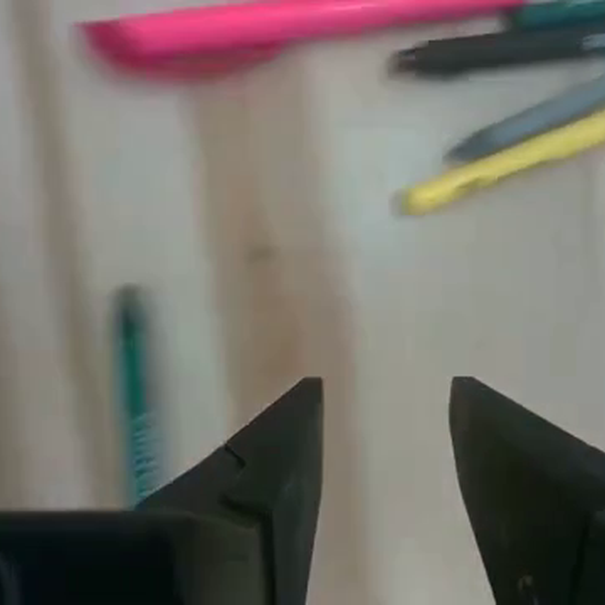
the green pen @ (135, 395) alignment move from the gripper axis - 7 centimetres to the left, 3 centimetres down
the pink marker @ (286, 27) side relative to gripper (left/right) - left
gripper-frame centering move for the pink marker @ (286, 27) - 3 centimetres to the left, 8 centimetres up
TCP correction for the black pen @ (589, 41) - 7 centimetres to the right, 7 centimetres up
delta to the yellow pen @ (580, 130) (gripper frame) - 7 centimetres to the right, 5 centimetres up, 9 centimetres forward
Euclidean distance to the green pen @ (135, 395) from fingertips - 9 centimetres
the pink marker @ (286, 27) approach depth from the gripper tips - 8 centimetres
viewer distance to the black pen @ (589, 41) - 18 centimetres
